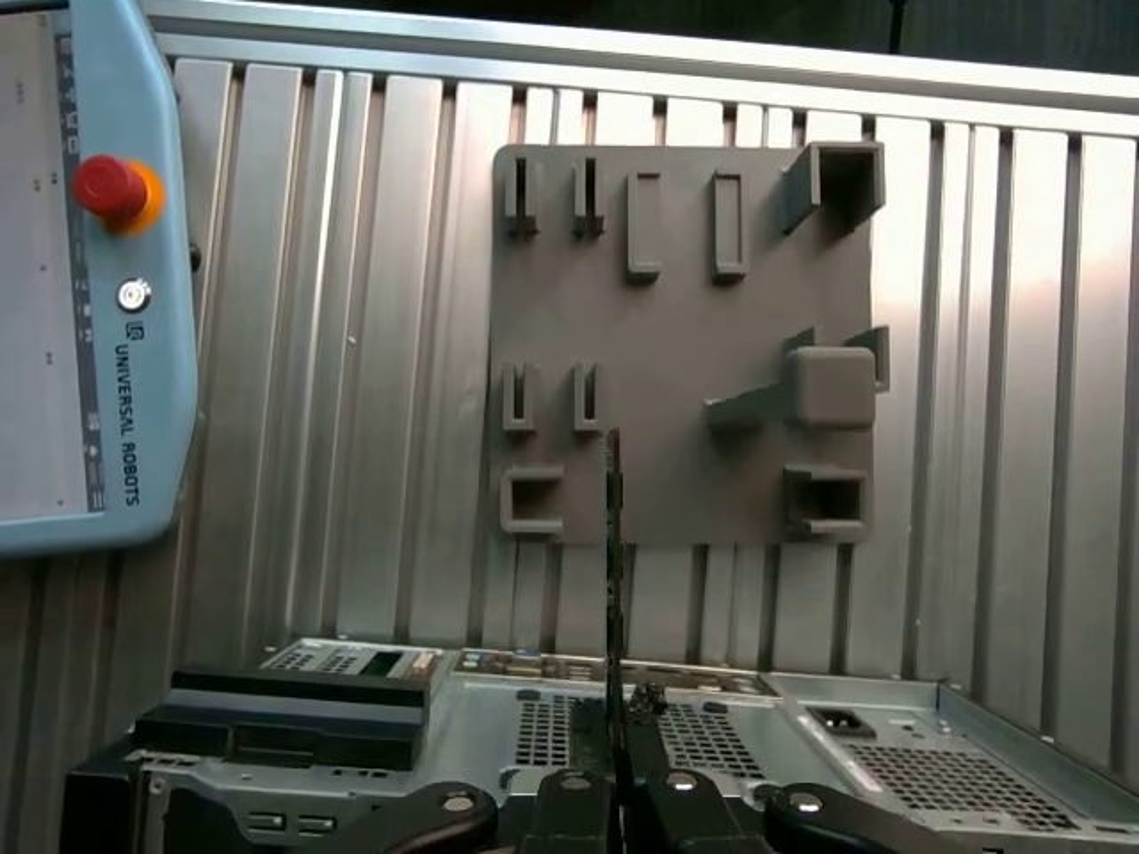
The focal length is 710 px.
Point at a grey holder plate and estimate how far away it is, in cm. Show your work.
Pixel: (682, 289)
Edge pixels: (492, 346), (886, 342)
Span in pixels = sqrt((886 - 492)^2 + (346 - 342)^2) = 394 px
Real span: about 19.9 cm
Distance = focal length * real span / span in pixels = 710 * 19.9 / 394 = 35.9 cm
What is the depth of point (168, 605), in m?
0.374
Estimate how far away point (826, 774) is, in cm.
24.5
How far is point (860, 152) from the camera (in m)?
0.349
